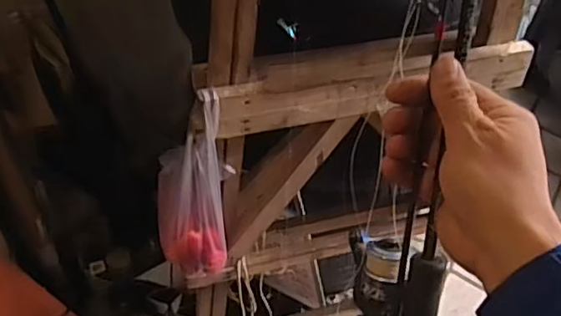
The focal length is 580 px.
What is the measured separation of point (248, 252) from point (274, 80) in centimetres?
38.7

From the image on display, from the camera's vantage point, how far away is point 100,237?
1.593 metres

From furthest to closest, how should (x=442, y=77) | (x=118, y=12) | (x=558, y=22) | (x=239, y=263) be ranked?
(x=558, y=22) → (x=118, y=12) → (x=239, y=263) → (x=442, y=77)

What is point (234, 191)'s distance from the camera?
40.78 inches

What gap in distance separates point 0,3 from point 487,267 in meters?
1.101

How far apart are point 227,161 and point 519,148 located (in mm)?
689

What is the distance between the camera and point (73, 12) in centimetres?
129.3

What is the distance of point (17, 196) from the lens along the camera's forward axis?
4.198 ft

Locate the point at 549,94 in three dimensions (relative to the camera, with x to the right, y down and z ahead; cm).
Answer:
(107.6, -25.5, 233.6)

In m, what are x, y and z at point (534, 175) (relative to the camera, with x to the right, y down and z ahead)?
(0.149, 0.011, 0.344)

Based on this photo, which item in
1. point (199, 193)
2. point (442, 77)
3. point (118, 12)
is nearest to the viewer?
point (442, 77)

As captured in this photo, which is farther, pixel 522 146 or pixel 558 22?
pixel 558 22

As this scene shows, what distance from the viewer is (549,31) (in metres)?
2.282

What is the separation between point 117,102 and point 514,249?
126.8 cm

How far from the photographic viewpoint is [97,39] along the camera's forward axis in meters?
1.356

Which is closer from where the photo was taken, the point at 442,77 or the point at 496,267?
the point at 496,267

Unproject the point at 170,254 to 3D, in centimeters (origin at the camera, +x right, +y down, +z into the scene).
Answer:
(-19.8, 17.4, 105.4)

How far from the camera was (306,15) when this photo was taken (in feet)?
3.318

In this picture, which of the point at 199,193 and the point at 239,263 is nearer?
the point at 199,193

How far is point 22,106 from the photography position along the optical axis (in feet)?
4.038

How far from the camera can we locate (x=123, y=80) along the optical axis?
1.446 m

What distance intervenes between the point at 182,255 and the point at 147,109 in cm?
60.4

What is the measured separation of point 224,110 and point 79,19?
0.606 m
